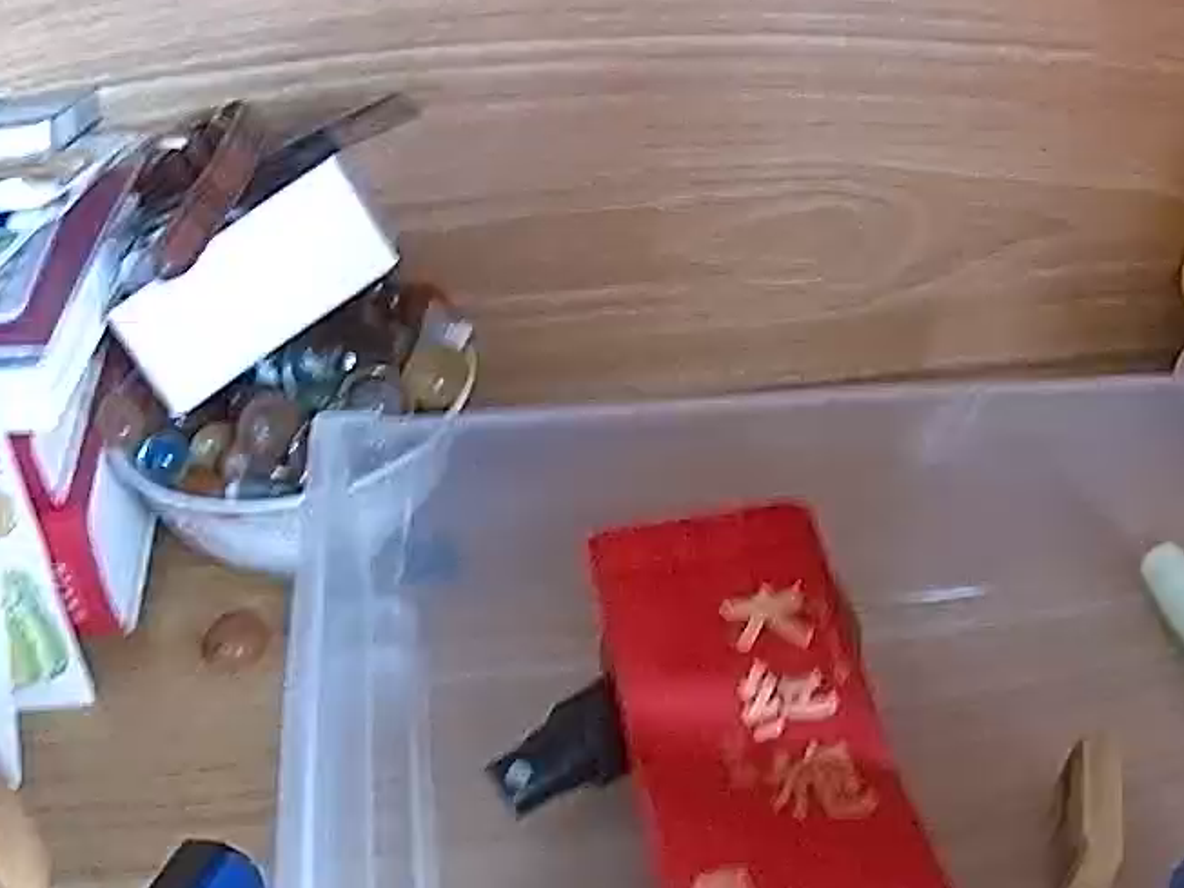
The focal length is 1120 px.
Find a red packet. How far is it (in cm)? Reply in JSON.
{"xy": [805, 885], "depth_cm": 21.1}
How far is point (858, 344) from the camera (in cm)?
40.7
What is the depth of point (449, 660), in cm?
29.1
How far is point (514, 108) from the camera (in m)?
0.320
